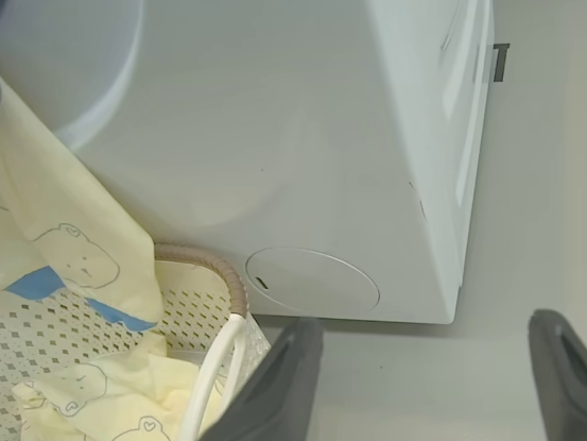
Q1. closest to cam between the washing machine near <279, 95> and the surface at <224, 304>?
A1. The washing machine near <279, 95>

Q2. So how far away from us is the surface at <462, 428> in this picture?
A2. Around 39.5 centimetres

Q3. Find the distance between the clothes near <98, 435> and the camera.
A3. Around 46.3 centimetres

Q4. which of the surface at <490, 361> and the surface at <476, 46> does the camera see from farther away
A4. The surface at <476, 46>

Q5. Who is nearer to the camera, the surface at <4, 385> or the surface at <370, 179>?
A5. The surface at <370, 179>

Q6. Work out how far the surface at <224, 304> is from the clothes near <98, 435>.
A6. Around 14.8 centimetres

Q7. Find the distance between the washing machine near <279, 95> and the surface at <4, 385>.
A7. Around 39.4 centimetres

